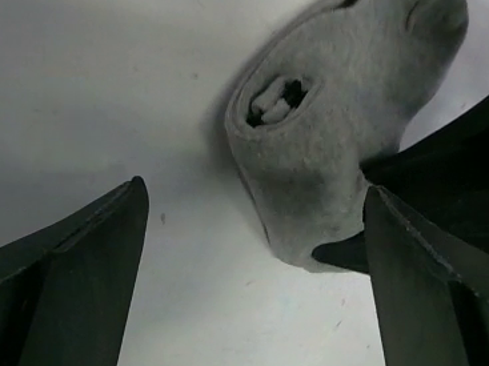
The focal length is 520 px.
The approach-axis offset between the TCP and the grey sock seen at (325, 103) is 5 centimetres.
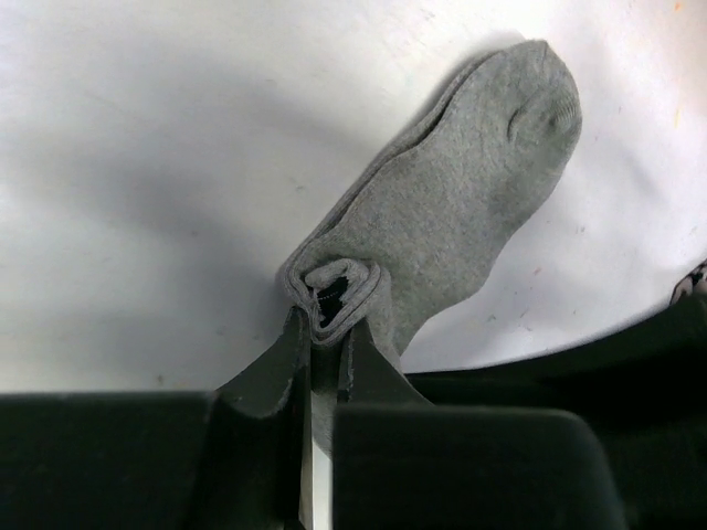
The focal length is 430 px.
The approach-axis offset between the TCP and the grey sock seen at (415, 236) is 4 centimetres.
